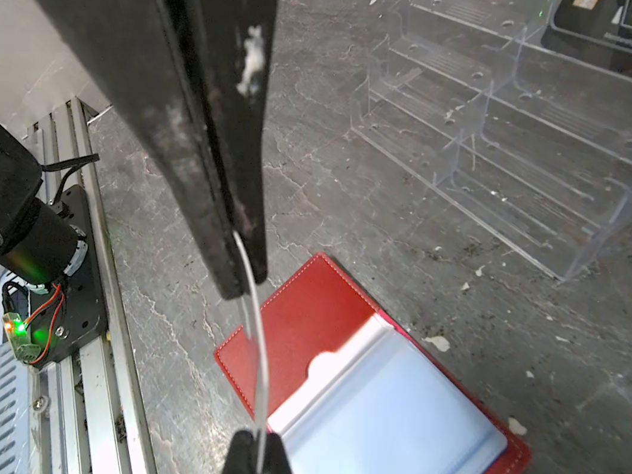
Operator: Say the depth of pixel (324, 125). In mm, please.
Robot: 380
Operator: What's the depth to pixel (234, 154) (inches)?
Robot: 3.0
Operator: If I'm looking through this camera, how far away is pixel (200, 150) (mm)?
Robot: 73
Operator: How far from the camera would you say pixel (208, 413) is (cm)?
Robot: 26.4
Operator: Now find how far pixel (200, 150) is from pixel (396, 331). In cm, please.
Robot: 20.7
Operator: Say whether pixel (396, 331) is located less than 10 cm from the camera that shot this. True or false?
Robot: false
